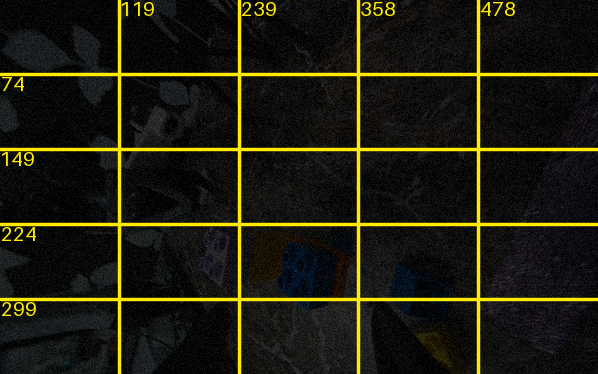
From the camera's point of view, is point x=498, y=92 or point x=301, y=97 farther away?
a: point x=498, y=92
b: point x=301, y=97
b
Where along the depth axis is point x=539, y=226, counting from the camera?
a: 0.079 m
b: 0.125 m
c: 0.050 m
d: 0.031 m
b
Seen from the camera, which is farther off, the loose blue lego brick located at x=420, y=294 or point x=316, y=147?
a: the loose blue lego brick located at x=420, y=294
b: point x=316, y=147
b
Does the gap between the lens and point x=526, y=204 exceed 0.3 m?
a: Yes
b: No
b
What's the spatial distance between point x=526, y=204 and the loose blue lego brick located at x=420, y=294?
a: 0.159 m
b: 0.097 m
b
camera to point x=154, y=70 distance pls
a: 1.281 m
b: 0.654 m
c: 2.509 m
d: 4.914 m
b
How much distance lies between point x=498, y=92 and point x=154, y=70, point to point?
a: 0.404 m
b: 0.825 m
b
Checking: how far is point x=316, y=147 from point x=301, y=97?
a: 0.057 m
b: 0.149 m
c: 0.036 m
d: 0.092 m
d
